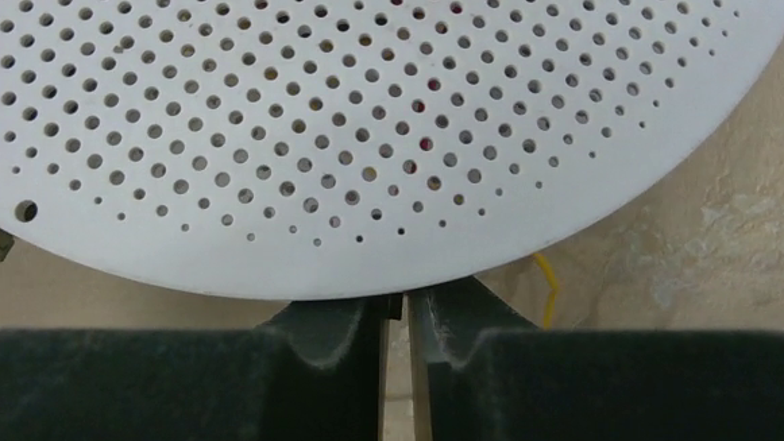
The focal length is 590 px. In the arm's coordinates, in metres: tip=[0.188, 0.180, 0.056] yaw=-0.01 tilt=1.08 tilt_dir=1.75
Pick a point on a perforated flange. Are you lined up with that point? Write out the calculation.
Perforated flange: at (271, 95)
Going straight down, the gripper lands at: (397, 228)
Offset right in the image: about 0.004 m
Offset up in the image: about 0.017 m
Image right, in the arm's axes = (cos(yaw), sin(yaw)) = (cos(-0.01), sin(-0.01)) = (1.000, -0.010)
Image up, in the arm's axes = (-sin(yaw), cos(yaw)) = (0.010, 1.000)
Move = offset right * image right + offset up * image up = 0.004 * (1.000, -0.010) + 0.017 * (0.010, 1.000) = (0.004, 0.017) m
New position = tip + move = (0.188, 0.180) + (0.004, 0.017) = (0.192, 0.197) m
Distance to move = sqrt(0.004^2 + 0.017^2) = 0.017 m
Lined up (within 0.02 m)? 0.017 < 0.02, so yes
